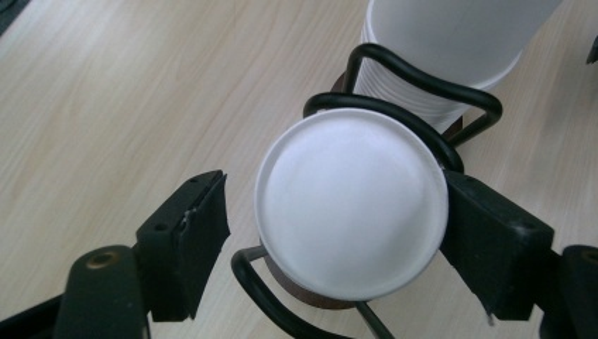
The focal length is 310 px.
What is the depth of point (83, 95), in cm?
26.8
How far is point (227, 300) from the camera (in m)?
0.224
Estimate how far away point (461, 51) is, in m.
0.117
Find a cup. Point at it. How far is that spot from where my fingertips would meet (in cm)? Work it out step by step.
Where the fingertips would meet: at (325, 190), depth ≈ 11.4 cm
Cup: at (351, 195), depth ≈ 8.0 cm
Forward = object depth − fingertip depth = 8.0 − 11.4 = -3.4 cm
Right of the fingertips ≈ 0.4 cm
Down from the fingertips ≈ -0.1 cm
Total distance = √(forward² + right² + down²) = √((-3.4)² + 0.4² + (-0.1)²) = 3.4 cm
